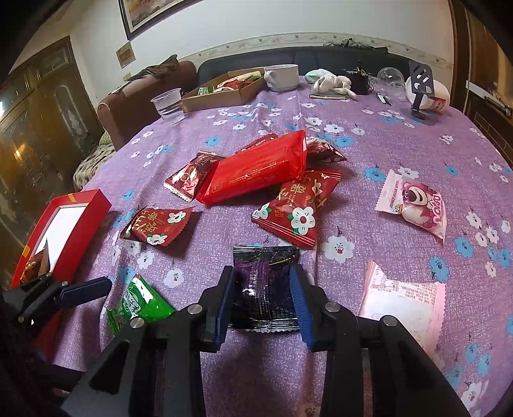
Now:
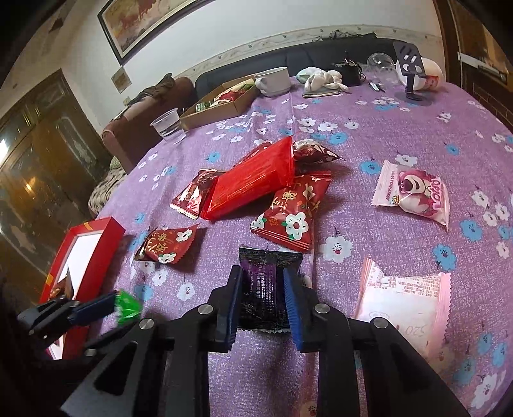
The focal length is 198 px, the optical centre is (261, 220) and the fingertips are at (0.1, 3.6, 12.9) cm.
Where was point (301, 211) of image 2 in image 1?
[309, 206]
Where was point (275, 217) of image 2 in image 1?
[281, 208]
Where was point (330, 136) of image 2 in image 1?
[336, 138]
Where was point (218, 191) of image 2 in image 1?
[218, 175]
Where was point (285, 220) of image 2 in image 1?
[291, 213]
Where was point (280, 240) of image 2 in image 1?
[282, 233]
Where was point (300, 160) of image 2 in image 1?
[309, 156]
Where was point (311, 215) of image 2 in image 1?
[316, 212]
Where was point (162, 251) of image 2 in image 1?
[151, 232]
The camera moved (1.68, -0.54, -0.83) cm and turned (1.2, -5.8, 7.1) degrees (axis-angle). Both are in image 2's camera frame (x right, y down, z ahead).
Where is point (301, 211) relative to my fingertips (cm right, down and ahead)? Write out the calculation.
Match in image 1: (309, 206)
Lens distortion: small
With the camera's turn undone = (309, 206) rotated by (-1.2, 5.8, -7.1) degrees = (329, 203)
Shift in x = 329 - 301 = 28 px
Pixels from centre = 329 - 261 = 68 px
Depth = (focal length · move right - pixels from centre · move ahead) / shift = (198 · 1.68 - 68 · (-0.83)) / 28 = (332.64 - (-56.44)) / 28 = 389.08 / 28 = 13.9 cm
Right of the camera = (x - centre x) · depth / focal length = (301 - 261) · 13.9 / 198 = 2.8 cm
Down from the camera = (y - centre y) · depth / focal length = (211 - 220) · 13.9 / 198 = -0.6 cm
Offset = (right, down, depth) - fingertips = (2.8, -0.6, 13.9) - (0.1, 3.6, 12.9) = (2.7, -4.2, 1.0) cm
If I closed now, would that point be between the fingertips? no
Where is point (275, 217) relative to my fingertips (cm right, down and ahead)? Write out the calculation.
Match in image 1: (281, 208)
Lens distortion: small
With the camera's turn undone = (281, 208) rotated by (-1.2, 5.8, -7.1) degrees = (300, 208)
Shift in x = 300 - 275 = 25 px
Pixels from centre = 300 - 261 = 39 px
Depth = (focal length · move right - pixels from centre · move ahead) / shift = (198 · 1.68 - 39 · (-0.83)) / 25 = (332.64 - (-32.37)) / 25 = 365.01 / 25 = 14.6 cm
Right of the camera = (x - centre x) · depth / focal length = (275 - 261) · 14.6 / 198 = 1.0 cm
Down from the camera = (y - centre y) · depth / focal length = (217 - 220) · 14.6 / 198 = -0.2 cm
Offset = (right, down, depth) - fingertips = (1.0, -0.2, 14.6) - (0.1, 3.6, 12.9) = (0.9, -3.8, 1.7) cm
If I closed now, would that point be between the fingertips? no
